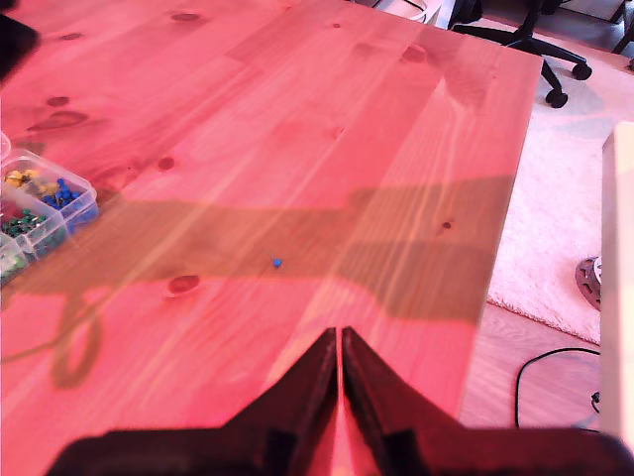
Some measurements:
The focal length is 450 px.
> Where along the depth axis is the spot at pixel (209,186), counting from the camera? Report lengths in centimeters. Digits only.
28.9
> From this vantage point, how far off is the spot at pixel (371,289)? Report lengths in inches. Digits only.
9.8
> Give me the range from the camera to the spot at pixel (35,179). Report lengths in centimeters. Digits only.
26.1
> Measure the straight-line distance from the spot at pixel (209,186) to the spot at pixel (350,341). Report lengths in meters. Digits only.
0.198
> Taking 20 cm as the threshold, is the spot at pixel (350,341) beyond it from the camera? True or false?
false
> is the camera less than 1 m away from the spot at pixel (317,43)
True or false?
true
